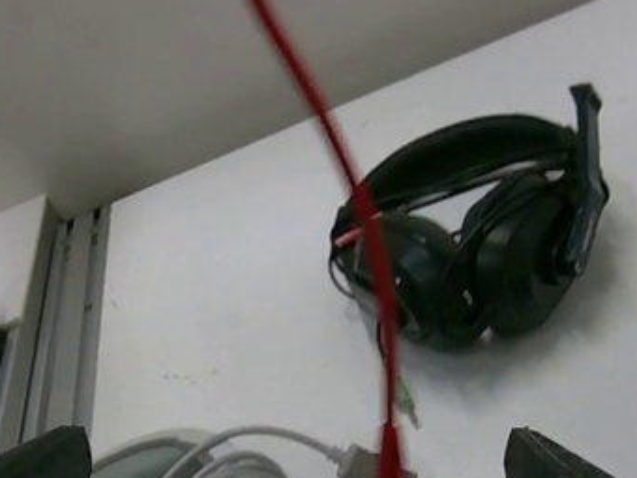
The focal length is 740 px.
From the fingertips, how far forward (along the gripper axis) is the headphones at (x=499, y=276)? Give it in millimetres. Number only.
182
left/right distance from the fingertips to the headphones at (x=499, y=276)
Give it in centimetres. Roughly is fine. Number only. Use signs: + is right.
9
